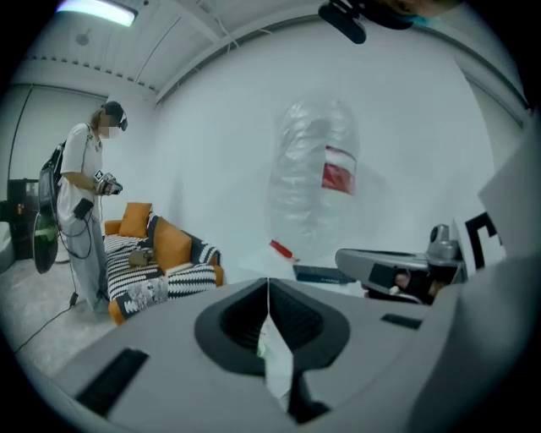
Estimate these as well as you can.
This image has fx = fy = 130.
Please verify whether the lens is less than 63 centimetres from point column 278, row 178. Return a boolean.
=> true
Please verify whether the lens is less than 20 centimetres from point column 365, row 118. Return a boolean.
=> false
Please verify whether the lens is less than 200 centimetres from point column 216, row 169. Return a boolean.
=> true
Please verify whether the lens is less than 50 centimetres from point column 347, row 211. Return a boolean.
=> true
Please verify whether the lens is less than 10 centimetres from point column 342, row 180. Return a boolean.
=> false
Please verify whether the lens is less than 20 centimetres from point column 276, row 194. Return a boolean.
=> false
